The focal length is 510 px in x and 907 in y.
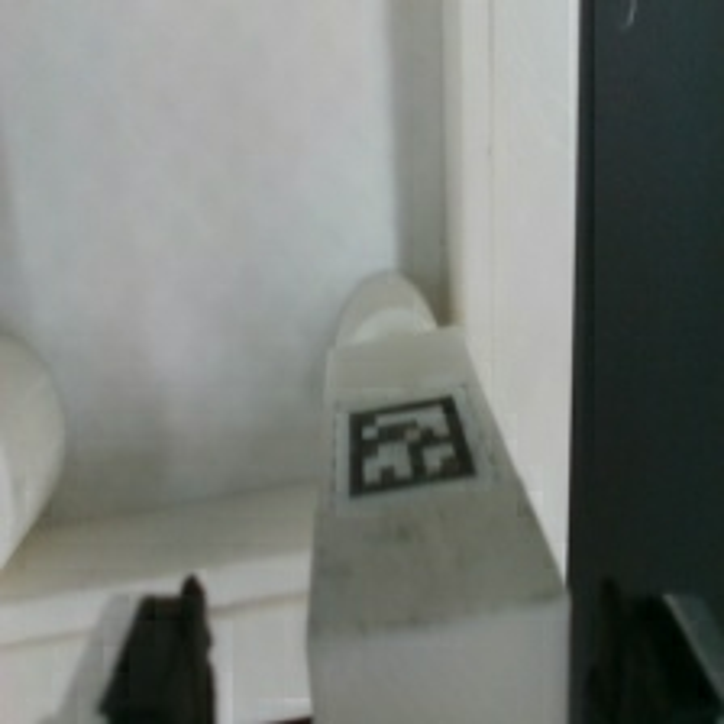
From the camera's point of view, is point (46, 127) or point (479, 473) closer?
point (479, 473)

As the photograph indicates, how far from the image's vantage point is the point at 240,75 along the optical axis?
0.467ft

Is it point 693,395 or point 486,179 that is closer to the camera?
point 486,179

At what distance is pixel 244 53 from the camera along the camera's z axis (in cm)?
14.1

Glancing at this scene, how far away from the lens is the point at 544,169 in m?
0.125

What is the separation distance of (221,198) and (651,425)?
142 mm

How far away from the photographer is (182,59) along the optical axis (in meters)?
0.141

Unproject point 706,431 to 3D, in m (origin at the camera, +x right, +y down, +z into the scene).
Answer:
(0.112, 0.014, 0.169)

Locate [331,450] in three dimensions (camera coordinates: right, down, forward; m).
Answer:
(-0.006, 0.009, 0.091)

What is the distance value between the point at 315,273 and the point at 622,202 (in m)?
0.094

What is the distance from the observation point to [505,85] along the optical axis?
0.400 feet

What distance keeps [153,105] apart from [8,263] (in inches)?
1.98

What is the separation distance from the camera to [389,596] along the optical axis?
65 millimetres

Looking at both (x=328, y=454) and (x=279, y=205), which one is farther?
(x=279, y=205)

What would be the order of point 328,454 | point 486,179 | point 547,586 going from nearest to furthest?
point 547,586 → point 328,454 → point 486,179

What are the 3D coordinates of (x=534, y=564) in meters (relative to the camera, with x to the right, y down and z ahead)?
(0.022, 0.015, 0.066)

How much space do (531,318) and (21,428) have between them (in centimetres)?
13.5

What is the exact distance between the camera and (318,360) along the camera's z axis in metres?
0.156

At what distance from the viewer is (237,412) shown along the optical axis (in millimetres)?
157

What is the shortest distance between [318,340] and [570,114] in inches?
3.05

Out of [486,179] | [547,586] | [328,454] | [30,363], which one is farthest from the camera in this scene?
[30,363]

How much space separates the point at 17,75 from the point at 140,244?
4.0cm

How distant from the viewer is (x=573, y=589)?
6.92 inches
